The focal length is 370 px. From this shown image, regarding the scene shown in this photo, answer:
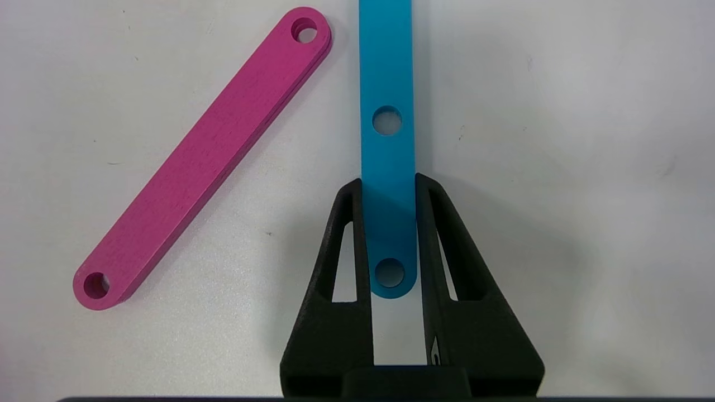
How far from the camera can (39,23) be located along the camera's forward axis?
0.441ft

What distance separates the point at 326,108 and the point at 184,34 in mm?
60

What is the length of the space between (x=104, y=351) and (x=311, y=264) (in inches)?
3.18

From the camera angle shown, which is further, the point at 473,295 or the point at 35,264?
the point at 35,264

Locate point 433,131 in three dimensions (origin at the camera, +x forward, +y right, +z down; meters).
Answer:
(0.129, 0.026, -0.026)

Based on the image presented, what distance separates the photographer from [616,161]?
0.415 feet

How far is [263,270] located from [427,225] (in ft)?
0.199

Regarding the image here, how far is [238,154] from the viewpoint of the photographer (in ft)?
0.411

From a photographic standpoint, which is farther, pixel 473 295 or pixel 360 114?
pixel 360 114

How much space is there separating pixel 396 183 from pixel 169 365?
10.3cm

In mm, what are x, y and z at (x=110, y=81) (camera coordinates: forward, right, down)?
(133, -92, -46)

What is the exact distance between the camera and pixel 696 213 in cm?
12.5

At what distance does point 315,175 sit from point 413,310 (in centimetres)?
5.8

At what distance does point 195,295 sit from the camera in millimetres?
129

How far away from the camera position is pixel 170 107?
13.2 centimetres

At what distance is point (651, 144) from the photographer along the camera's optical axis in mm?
126

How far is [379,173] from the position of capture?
0.394 feet

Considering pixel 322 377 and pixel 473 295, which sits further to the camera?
pixel 473 295

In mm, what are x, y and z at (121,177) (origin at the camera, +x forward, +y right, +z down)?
(131, -87, -10)

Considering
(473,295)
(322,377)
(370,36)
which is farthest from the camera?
(370,36)

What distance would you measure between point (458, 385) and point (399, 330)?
66 millimetres

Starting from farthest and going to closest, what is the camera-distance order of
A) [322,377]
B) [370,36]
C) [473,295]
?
[370,36], [473,295], [322,377]

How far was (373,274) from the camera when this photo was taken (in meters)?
0.120
